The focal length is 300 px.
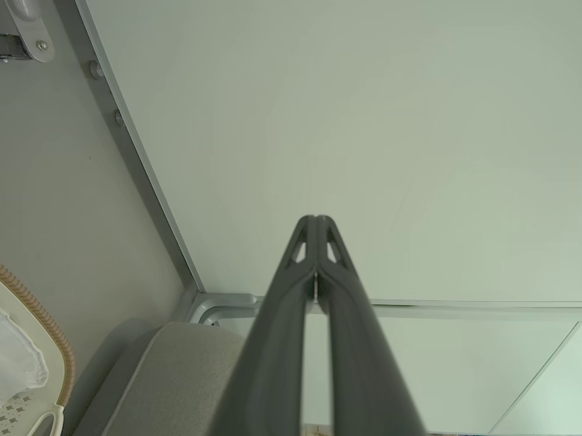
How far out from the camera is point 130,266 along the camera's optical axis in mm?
719

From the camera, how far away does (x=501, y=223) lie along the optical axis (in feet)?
2.019

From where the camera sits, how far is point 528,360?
88.9 centimetres

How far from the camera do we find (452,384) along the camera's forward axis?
3.376 feet

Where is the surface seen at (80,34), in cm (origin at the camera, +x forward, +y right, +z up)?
(56.2, -40.5, 35.5)

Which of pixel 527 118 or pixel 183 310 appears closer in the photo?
pixel 527 118

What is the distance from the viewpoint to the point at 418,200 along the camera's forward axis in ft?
2.030

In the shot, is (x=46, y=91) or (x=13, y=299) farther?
(x=46, y=91)

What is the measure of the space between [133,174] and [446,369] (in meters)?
1.124

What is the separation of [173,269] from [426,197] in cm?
72.2

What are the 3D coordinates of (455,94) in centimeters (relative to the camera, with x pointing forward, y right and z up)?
(47.8, 28.1, 21.1)

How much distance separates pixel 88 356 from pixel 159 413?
7.86 inches

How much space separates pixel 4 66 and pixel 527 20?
2.588ft

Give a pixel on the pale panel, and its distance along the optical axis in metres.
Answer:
[404,152], 0.560 metres

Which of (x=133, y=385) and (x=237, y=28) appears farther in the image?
(x=133, y=385)

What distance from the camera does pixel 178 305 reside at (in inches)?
36.10

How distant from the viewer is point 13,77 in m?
0.453

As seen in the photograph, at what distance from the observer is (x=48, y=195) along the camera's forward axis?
52.0cm
